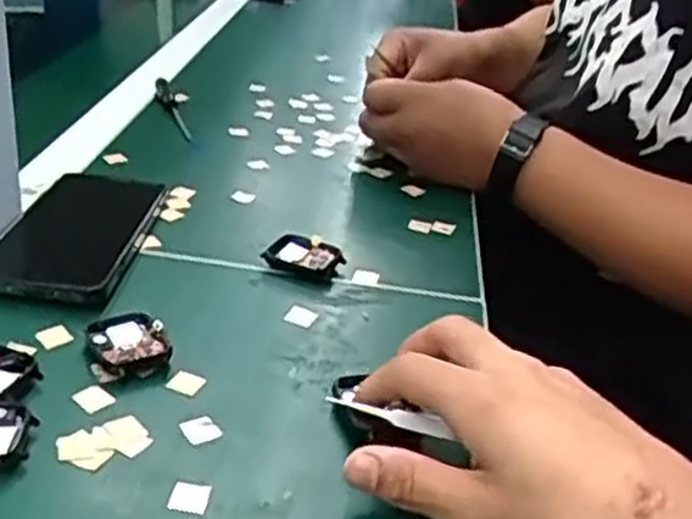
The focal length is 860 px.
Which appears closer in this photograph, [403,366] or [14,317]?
[403,366]

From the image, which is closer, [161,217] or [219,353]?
[219,353]

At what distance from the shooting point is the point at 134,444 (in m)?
0.382

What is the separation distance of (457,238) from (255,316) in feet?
0.652

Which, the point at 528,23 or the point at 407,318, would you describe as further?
the point at 528,23

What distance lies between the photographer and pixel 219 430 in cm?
39.9

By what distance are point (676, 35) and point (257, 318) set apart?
369mm

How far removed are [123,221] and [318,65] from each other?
1.441ft

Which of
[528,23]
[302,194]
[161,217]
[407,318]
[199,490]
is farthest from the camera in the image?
[528,23]

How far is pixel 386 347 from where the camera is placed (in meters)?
0.473

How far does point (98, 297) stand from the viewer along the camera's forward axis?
1.544 ft

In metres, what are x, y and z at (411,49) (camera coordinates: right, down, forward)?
(0.054, -0.176, 0.722)

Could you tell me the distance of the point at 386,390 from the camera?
382mm

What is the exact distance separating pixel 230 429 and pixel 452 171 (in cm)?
39.2

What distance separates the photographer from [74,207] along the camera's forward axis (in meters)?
0.564

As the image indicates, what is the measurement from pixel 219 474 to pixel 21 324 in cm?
15.5

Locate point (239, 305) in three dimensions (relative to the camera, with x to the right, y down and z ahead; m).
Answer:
(-0.061, 0.026, 0.491)

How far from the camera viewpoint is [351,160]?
716 mm

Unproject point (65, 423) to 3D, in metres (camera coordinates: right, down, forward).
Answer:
(-0.128, 0.075, 0.387)

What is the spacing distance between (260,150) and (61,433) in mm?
377

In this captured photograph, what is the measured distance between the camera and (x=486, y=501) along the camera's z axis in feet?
1.090

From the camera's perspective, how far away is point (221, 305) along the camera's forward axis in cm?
48.6

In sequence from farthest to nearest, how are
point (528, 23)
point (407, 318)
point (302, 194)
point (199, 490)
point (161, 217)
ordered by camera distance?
1. point (528, 23)
2. point (302, 194)
3. point (161, 217)
4. point (407, 318)
5. point (199, 490)
